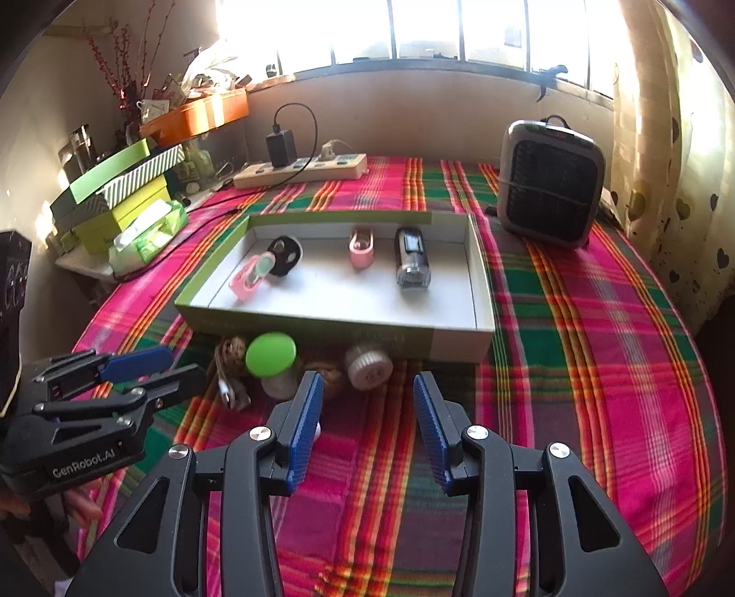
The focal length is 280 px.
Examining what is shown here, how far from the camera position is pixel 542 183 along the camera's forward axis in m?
0.226

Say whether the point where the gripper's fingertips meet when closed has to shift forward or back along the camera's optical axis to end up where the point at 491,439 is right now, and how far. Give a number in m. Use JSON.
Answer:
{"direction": "back", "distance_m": 0.056}

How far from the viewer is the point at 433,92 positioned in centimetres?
43.9

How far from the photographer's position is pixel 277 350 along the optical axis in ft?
0.538

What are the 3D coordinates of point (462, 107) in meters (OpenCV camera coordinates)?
(0.196, -0.405, 0.443)

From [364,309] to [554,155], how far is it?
24.0 cm

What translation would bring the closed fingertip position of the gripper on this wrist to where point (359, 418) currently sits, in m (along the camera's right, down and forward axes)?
(-0.005, 0.030, 0.032)

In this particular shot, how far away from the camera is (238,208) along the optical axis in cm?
40.6

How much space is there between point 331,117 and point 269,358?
58.8 cm

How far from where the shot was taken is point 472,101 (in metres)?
0.426

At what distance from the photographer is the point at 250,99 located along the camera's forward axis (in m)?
0.514

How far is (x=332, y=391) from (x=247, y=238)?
218 mm

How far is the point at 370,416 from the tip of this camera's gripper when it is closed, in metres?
0.044

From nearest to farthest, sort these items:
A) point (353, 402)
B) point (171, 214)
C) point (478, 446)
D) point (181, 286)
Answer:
point (478, 446), point (353, 402), point (181, 286), point (171, 214)

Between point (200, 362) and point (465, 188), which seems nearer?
point (200, 362)

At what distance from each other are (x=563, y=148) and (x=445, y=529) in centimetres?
32.0

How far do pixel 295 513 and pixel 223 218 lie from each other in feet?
1.329

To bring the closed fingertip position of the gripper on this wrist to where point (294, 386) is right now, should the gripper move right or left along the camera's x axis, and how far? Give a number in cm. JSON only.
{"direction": "left", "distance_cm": 4.7}

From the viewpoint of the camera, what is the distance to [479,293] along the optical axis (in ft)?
0.651

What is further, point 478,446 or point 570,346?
point 570,346

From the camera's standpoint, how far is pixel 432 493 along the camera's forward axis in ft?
0.410

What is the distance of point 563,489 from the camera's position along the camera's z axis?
4.7cm

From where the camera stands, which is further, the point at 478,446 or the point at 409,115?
the point at 409,115

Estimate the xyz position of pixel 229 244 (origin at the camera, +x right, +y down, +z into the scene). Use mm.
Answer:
(-141, -65, 263)

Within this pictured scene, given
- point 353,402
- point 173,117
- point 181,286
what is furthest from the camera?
point 173,117

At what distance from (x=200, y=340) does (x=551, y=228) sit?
1.191 feet

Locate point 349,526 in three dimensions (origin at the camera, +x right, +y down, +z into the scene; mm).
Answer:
(-8, 115, 115)
